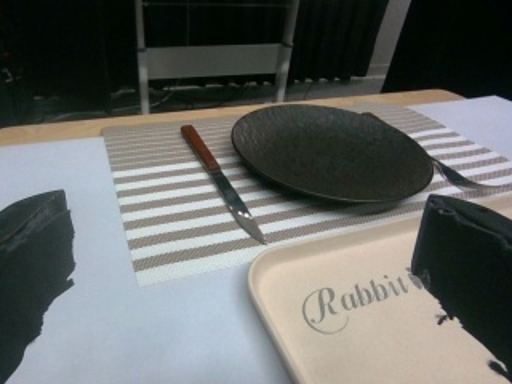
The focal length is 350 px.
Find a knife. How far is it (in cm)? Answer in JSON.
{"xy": [236, 205], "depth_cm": 31.3}
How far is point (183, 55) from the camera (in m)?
1.700
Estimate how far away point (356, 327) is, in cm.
21.7
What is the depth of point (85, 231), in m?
0.280
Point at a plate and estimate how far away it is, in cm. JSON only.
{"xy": [324, 149], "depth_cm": 39.3}
